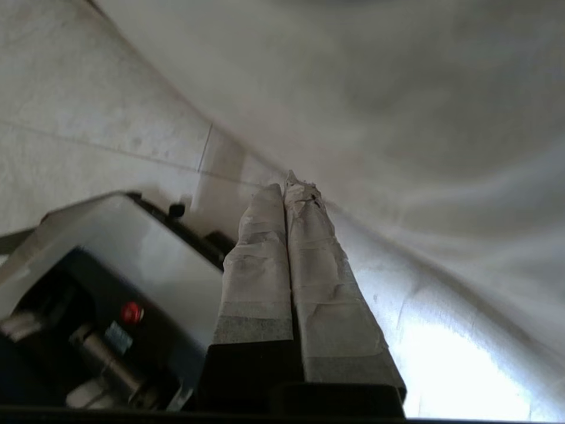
Looking through the camera, the cloth at column 432, row 117 is about 22.4cm away.
Looking through the camera, the surface at column 95, row 166 is about 83.7cm away.
Looking through the camera, the surface at column 312, row 167 is about 34.4cm away.
Looking through the camera, the surface at column 536, row 386 is about 59.9cm away.
Looking through the camera, the surface at column 365, row 119 is about 24.3cm away.
Looking through the camera, the surface at column 559, row 72 is about 19.4cm away.
Between the surface at column 343, row 66 and the surface at column 54, row 320, the one that comes first in depth is the surface at column 343, row 66.
